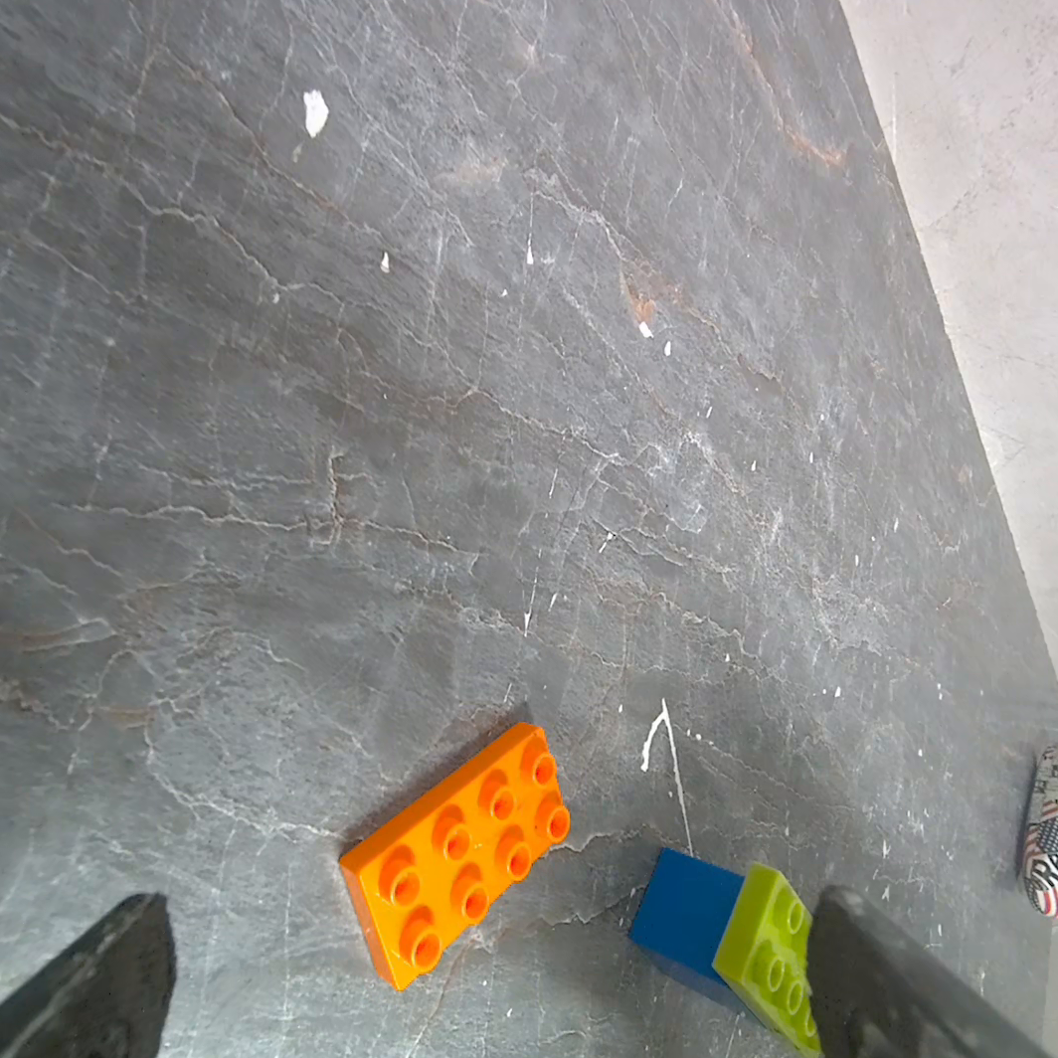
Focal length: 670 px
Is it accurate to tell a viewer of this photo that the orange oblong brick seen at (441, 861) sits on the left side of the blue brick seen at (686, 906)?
yes
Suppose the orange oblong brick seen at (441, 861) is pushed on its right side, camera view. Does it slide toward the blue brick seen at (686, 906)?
no
